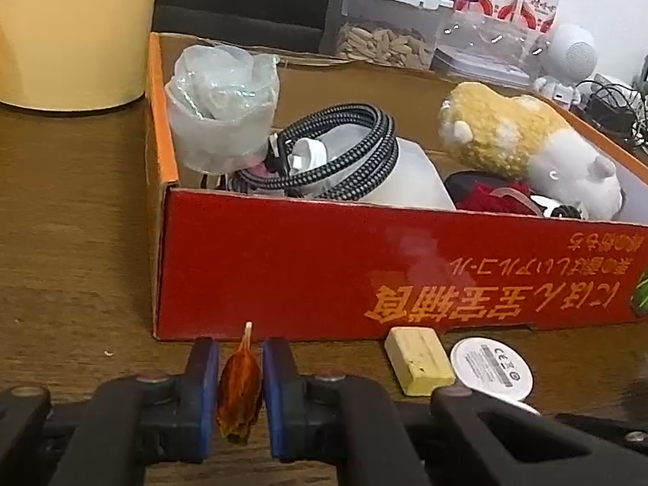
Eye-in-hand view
Suppose a lens blur is added that grows stronger with distance from the camera. Which of the plush toy or the yellow eraser block at (415, 359) would be more blurred?
[A] the plush toy
[B] the yellow eraser block
A
After exchanging the positions of the plush toy and the small amber wrapped candy at (237, 385), would the camera see the small amber wrapped candy at (237, 385) as the more distant of the two?
[A] yes
[B] no
A
Is the white round lid closer to the image's right edge than to its left edge?
[A] no
[B] yes
B
Should I tell a person facing the camera to turn to their left from the small amber wrapped candy at (237, 385) to find the white round lid?
[A] yes
[B] no
A
Packing a shelf left to right in the order shown in the photo, does the plush toy go in after or before the small amber wrapped candy at (237, 385)?
[A] before
[B] after
B
Does a band rising from the image's bottom edge touch the plush toy before it touches the yellow eraser block at (415, 359)?
[A] yes
[B] no
B
